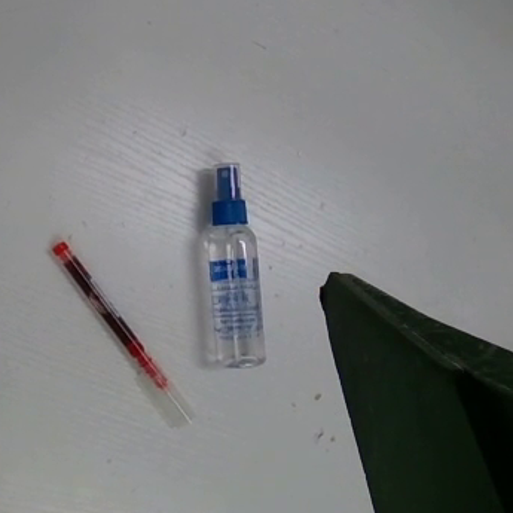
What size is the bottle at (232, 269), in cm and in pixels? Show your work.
Physical span ≈ 13.0 cm
Endpoints: (224, 164), (241, 368)
Span in the image = √((241 − 224)² + (368 − 164)²) = 205 px
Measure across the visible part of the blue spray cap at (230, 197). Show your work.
Physical span ≈ 3.9 cm
Endpoints: (230, 164), (230, 223)
Span in the image = 223 − 164 = 59 px
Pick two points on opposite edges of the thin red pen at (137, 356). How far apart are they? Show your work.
Physical span ≈ 14.4 cm
Endpoints: (58, 242), (185, 424)
Span in the image = √((185 − 58)² + (424 − 242)²) = 222 px
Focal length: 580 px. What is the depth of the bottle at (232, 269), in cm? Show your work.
Depth = focal length × physical span ÷ span in the image = 580 × 13.0 ÷ 205 = 36.8 cm
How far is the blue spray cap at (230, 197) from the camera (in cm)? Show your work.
Depth = focal length × physical span ÷ span in the image = 580 × 3.9 ÷ 59 = 38.3 cm
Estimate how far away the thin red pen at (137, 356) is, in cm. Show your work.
Depth = focal length × physical span ÷ span in the image = 580 × 14.4 ÷ 222 = 37.6 cm
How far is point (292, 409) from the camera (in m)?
0.40
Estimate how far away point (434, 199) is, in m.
0.46
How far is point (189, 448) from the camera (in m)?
0.38
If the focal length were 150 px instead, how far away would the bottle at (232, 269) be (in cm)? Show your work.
Depth = focal length × physical span ÷ span in the image = 150 × 13.0 ÷ 205 = 9.5 cm
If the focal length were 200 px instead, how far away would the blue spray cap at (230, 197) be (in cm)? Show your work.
Depth = focal length × physical span ÷ span in the image = 200 × 3.9 ÷ 59 = 13.2 cm
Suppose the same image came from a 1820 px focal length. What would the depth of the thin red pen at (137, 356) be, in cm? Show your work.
Depth = focal length × physical span ÷ span in the image = 1820 × 14.4 ÷ 222 = 118.1 cm
